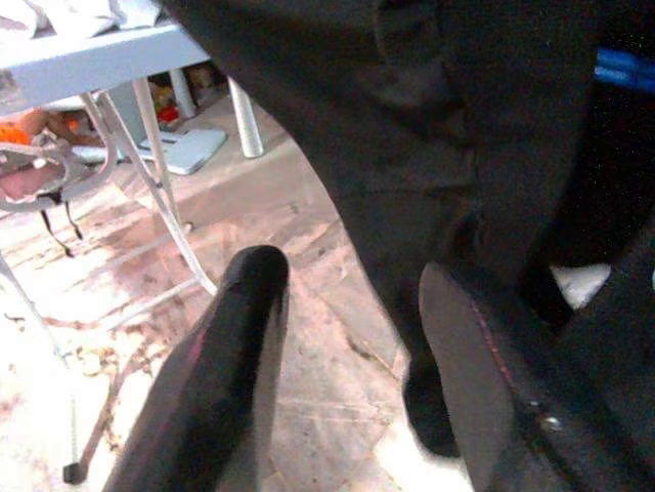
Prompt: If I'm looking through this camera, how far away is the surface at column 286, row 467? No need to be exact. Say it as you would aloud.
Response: Seventy-nine centimetres

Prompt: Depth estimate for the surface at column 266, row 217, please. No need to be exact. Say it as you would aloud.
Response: One hundred thirty-five centimetres

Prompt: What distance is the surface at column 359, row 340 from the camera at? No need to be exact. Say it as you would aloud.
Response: Ninety-eight centimetres

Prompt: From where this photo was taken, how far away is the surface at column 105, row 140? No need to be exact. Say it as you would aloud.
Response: Eighty-six centimetres

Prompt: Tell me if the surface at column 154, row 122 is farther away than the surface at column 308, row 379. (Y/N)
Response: N

